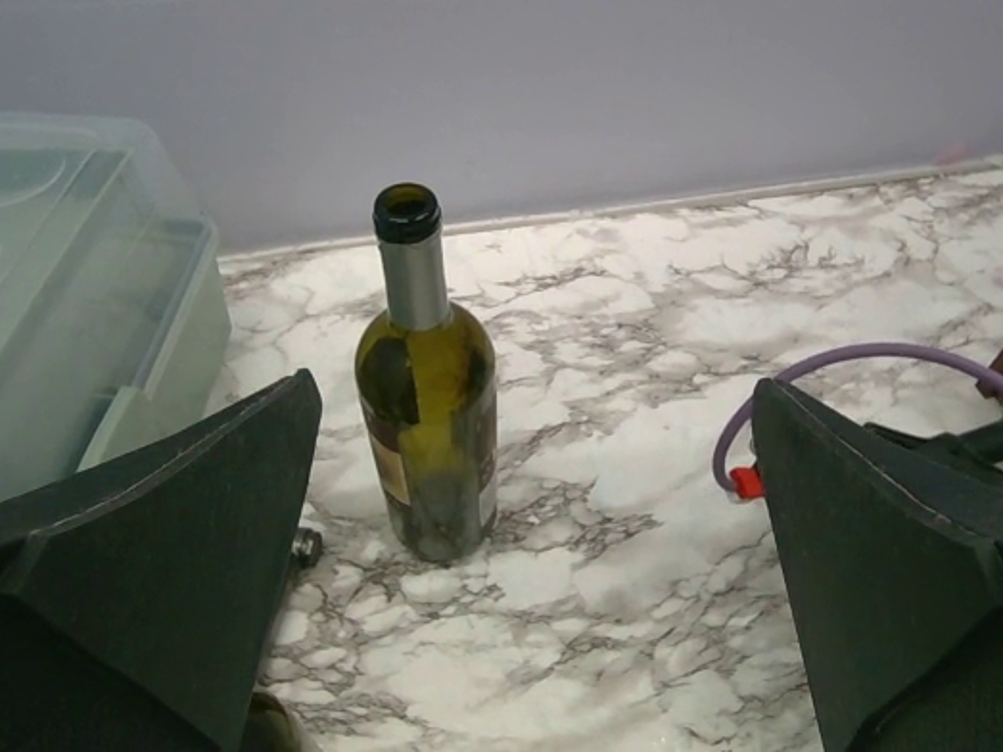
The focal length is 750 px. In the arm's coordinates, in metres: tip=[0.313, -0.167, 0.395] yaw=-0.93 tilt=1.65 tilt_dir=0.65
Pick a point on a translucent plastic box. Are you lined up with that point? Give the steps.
Translucent plastic box: at (87, 300)
Spot straight below the gripper: below the picture
Error right in the picture ≈ -0.250 m
Error up in the picture ≈ 0.204 m
Picture right, in the arm's axes = (cos(yaw), sin(yaw)) = (cos(-0.93), sin(-0.93)) = (0.598, -0.802)
Picture up, in the arm's axes = (-sin(yaw), cos(yaw)) = (0.802, 0.598)
Move = error right · picture right + error up · picture up = -0.250 · (0.598, -0.802) + 0.204 · (0.802, 0.598) = (0.014, 0.322) m
Goal = tip + move = (0.313, -0.167) + (0.014, 0.322) = (0.327, 0.155) m
Distance to move = √(0.014² + 0.322²) = 0.322 m
Lined up (within 0.02 m)? 0.322 ≥ 0.02, so no
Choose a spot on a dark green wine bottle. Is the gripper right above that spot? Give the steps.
Dark green wine bottle: at (422, 367)
Spot straight below the gripper: below the picture
Error right in the picture ≈ -0.051 m
Error up in the picture ≈ 0.147 m
Picture right, in the arm's axes = (cos(yaw), sin(yaw)) = (cos(-0.93), sin(-0.93)) = (0.598, -0.802)
Picture up, in the arm's axes = (-sin(yaw), cos(yaw)) = (0.802, 0.598)
Move = error right · picture right + error up · picture up = -0.051 · (0.598, -0.802) + 0.147 · (0.802, 0.598) = (0.087, 0.129) m
Goal = tip + move = (0.313, -0.167) + (0.087, 0.129) = (0.400, -0.038) m
Distance to move = √(0.087² + 0.129²) = 0.156 m
Lined up (within 0.02 m)? 0.156 ≥ 0.02, so no
